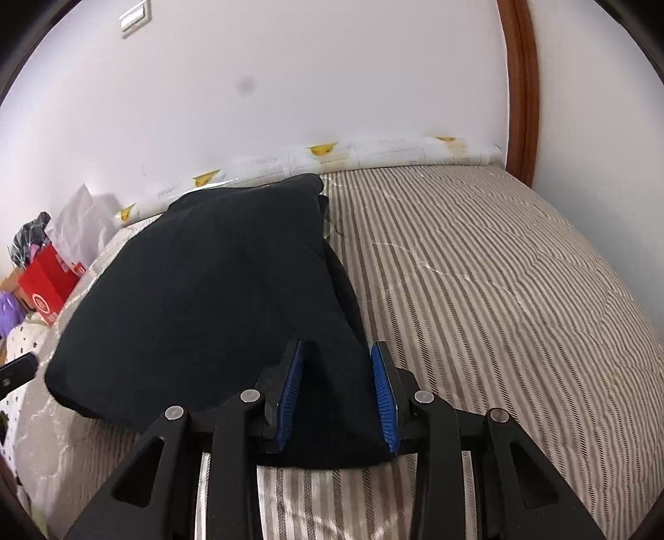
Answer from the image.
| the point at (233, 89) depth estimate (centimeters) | 35.8 |
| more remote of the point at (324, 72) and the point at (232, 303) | point at (324, 72) |
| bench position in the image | Not in view |
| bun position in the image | Can't see any bun |
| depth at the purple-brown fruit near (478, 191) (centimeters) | Not in view |
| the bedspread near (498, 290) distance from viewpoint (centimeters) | 18.8 |
